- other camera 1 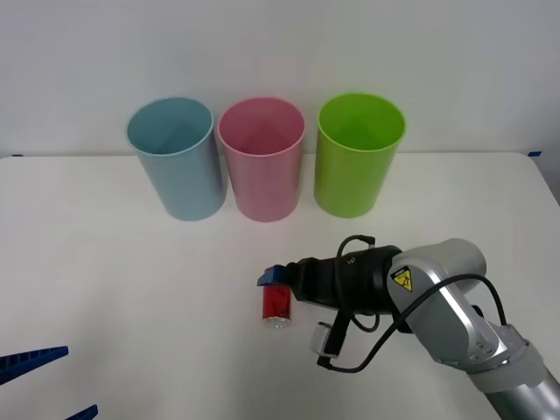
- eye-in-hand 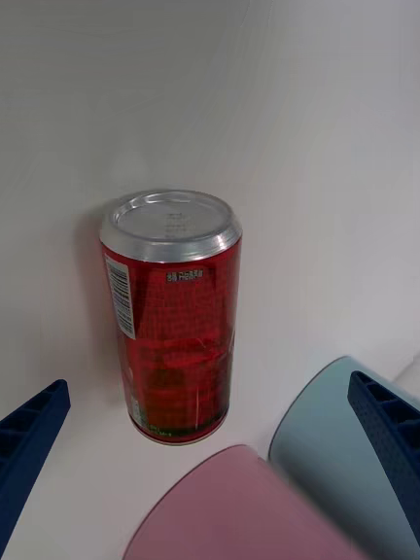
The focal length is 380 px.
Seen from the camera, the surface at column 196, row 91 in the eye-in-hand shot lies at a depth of 15.2 cm.
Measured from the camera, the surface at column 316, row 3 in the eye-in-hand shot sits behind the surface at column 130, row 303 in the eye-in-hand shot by 4.0 cm.
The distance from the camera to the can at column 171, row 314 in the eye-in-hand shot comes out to 13.1 cm.
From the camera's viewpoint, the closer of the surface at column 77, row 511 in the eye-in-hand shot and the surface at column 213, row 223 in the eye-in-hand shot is the surface at column 213, row 223 in the eye-in-hand shot.
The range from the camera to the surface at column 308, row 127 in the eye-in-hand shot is 20.7 cm.
